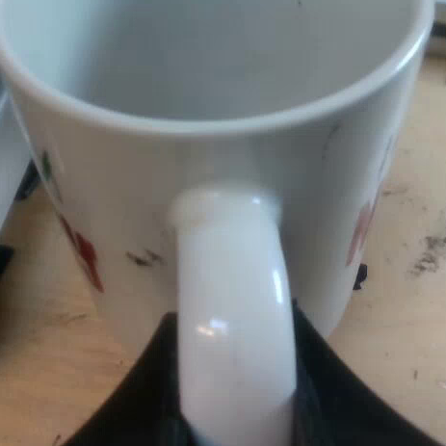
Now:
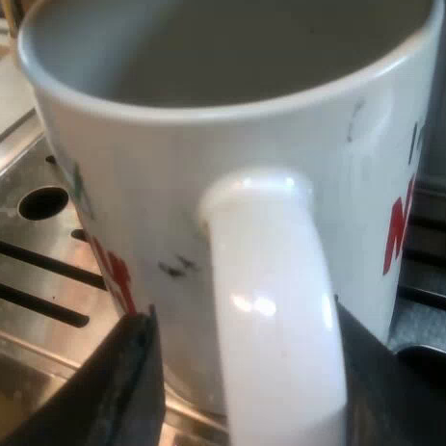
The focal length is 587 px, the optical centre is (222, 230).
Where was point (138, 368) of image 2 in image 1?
on the gripper
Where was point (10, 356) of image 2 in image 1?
out of view
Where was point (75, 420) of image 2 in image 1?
on the gripper
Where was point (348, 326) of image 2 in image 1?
on the gripper
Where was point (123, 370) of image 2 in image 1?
on the gripper
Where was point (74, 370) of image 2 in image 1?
out of view
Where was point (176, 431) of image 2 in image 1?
out of view
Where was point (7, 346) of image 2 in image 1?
out of view
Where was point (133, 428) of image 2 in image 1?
on the gripper
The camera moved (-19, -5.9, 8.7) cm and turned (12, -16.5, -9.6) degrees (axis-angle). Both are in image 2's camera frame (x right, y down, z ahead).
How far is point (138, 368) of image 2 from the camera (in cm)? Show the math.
Match in image 1: it moves with the camera, so can't triangulate
Estimated depth ≈ 10.1 cm
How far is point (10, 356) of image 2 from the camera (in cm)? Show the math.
Match in image 1: out of view, so can't triangulate
Estimated depth ≈ 17.7 cm
